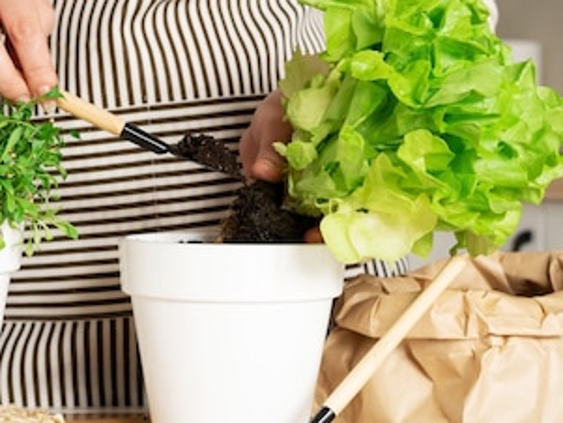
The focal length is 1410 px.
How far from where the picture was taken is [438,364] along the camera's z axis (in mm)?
973

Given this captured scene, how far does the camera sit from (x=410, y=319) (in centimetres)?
94

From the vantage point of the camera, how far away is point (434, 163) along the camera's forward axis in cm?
86

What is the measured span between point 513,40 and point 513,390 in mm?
2822

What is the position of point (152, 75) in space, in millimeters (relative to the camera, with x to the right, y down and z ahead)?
(-116, -122, 1256)

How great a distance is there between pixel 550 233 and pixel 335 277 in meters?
2.05

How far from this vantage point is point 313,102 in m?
0.92

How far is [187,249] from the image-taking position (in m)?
0.88

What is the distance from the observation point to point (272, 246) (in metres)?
0.89

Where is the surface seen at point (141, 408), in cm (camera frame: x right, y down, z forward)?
(-12, 17, 118)

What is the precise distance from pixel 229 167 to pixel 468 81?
242mm

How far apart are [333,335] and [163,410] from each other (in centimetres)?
16

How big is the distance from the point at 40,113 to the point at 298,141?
398 millimetres

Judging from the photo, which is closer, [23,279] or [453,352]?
[453,352]

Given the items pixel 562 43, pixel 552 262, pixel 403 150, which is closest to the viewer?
pixel 403 150

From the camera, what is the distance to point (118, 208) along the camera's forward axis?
124cm

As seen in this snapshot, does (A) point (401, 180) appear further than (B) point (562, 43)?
No

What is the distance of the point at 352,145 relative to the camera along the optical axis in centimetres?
88

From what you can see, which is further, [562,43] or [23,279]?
[562,43]

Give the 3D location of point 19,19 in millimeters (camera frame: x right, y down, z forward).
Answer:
(-181, -133, 963)

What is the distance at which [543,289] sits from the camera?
44.9 inches

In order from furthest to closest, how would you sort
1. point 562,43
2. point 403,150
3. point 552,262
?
1. point 562,43
2. point 552,262
3. point 403,150

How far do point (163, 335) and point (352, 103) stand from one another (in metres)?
0.19
